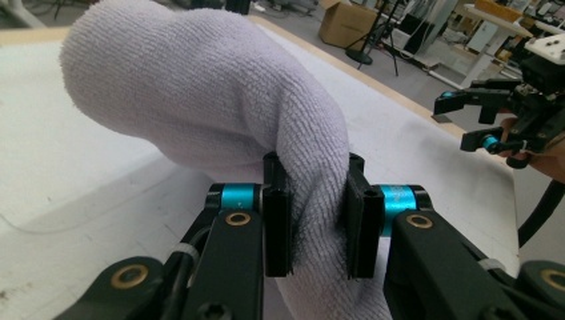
### Please report the distance between the lens and the towel at (x=200, y=87). (in centimetres) A rough figure will do. Leave out the unit.
9

### please estimate depth for point (x=175, y=219)
(in centimetres) A rough figure will do. Leave out the unit.
20

### What's the z-distance of point (x=156, y=176) from the camera (centimetres)? A rough figure will do. Leave out the unit.
22

### Tell me the distance between the camera and point (x=355, y=116). (in centimetres) A rough figure will do. Leave out the unit.
39

### Distance between point (x=272, y=302) and point (x=175, y=219) please
(in centimetres) A rough figure will do. Leave out the unit.
8

### Give the 3D distance separating the towel at (x=200, y=87) and point (x=156, y=176). (in centimetres) A rough figure will do. Leave out the unit.
15

### Which one is more in the foreground, point (x=272, y=302) or point (x=219, y=38)?
point (x=219, y=38)

